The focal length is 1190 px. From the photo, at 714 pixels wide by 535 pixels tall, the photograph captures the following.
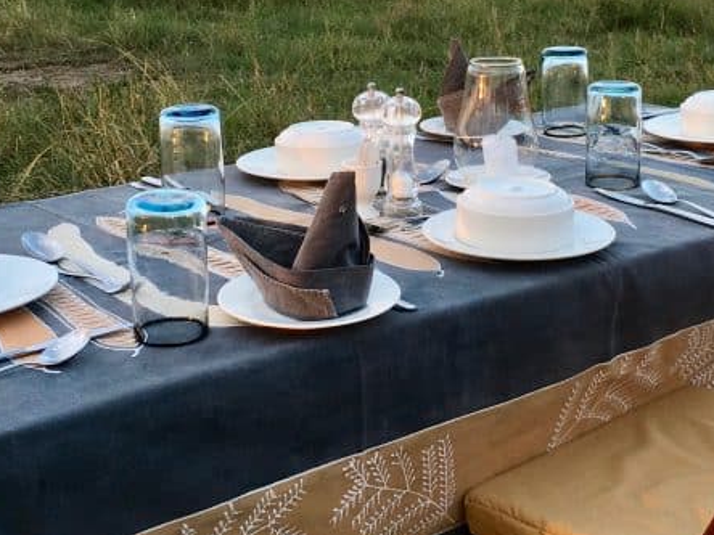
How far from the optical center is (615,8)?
7615 mm

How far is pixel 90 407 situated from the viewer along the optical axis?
46.8 inches

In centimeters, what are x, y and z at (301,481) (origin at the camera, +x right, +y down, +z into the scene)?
(-6, 24, 136)

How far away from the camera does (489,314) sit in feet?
4.81

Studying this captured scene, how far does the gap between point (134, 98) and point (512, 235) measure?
12.1 ft

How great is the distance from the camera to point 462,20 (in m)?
7.52

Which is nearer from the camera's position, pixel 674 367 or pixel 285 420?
pixel 285 420

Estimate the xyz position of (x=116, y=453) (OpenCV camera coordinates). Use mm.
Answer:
(-235, 181, 1205)

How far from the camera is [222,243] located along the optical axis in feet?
5.59

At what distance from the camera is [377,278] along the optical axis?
4.87ft

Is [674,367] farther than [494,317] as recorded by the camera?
Yes

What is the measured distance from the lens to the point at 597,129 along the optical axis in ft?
6.43

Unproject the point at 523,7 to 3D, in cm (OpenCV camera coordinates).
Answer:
(113, -177, 792)

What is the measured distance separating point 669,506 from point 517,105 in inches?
27.6

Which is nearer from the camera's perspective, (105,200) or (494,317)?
(494,317)

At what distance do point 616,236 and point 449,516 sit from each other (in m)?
0.46

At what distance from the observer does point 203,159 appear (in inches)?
71.9

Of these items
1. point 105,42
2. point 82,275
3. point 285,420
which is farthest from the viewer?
point 105,42

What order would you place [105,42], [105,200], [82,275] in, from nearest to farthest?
[82,275]
[105,200]
[105,42]

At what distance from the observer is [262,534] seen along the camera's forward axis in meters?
1.35

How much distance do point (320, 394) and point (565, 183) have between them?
0.81m

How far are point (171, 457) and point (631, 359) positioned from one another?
2.41 feet

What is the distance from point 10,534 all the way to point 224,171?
0.94 metres
